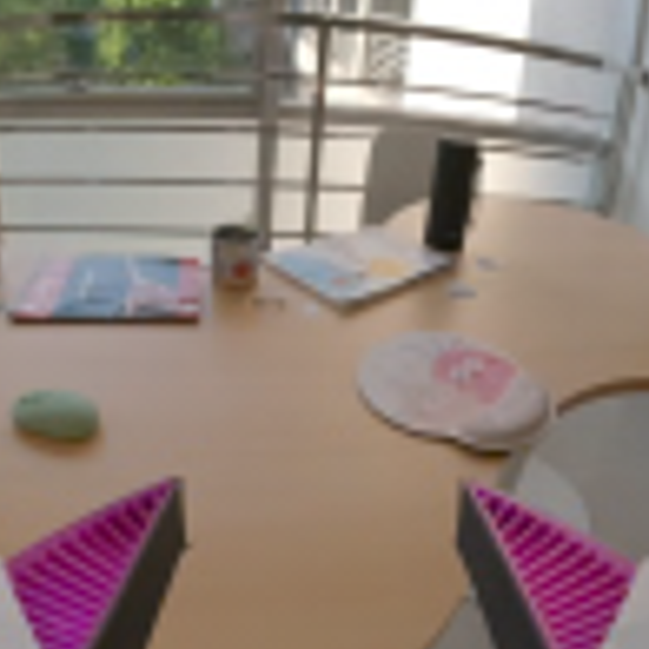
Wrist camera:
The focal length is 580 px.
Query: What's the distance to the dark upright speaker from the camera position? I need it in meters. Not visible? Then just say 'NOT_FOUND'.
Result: About 1.04m from the camera.
